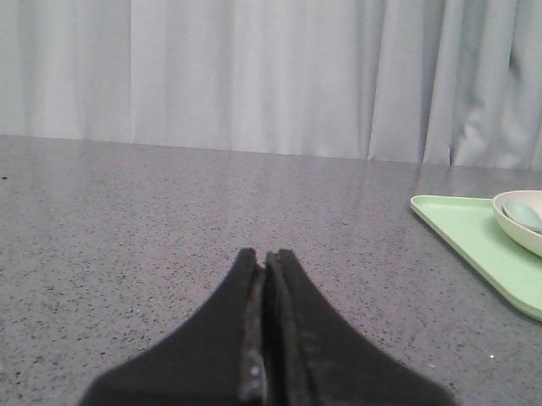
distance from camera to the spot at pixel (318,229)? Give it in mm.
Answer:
442
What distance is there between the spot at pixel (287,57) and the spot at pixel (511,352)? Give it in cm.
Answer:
58.8
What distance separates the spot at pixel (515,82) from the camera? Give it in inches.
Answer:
30.6
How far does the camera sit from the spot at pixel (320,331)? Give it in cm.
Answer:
7.6
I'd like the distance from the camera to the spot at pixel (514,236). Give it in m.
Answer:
0.416
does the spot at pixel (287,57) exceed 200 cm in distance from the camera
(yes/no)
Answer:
no
